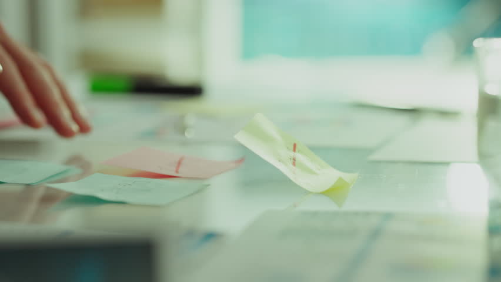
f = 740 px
[request] Depth to the pink sticky note @ (171,163), please. [cm] A rough figure will do.
[reply] around 49cm
